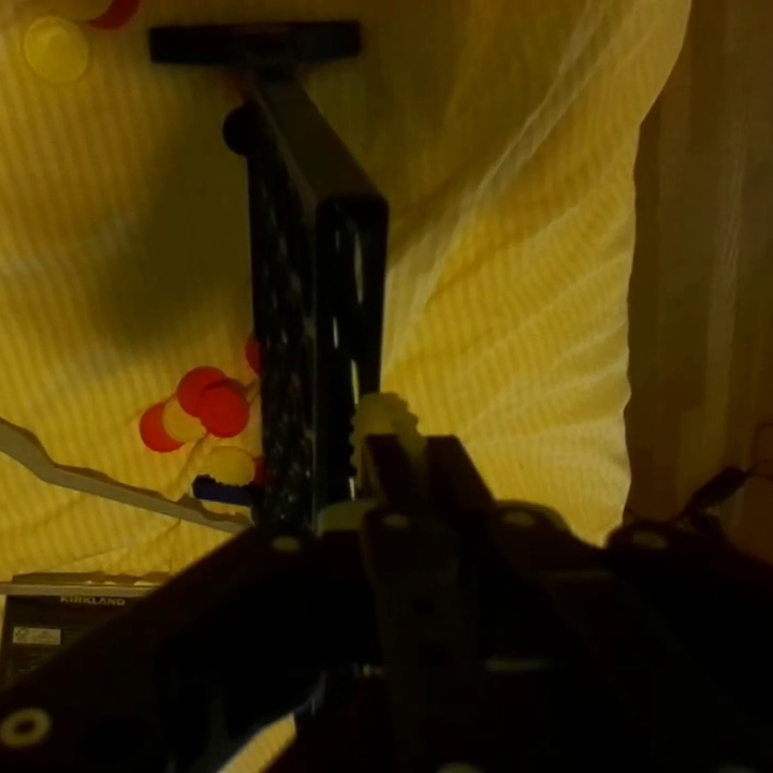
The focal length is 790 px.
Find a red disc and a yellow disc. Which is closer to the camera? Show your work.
Red disc: at (221, 400), depth ≈ 46.3 cm
Yellow disc: at (54, 39), depth ≈ 35.6 cm
Depths: 35.6 < 46.3
Closer: yellow disc
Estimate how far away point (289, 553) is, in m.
0.118
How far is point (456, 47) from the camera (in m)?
0.365
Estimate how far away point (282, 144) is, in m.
0.224
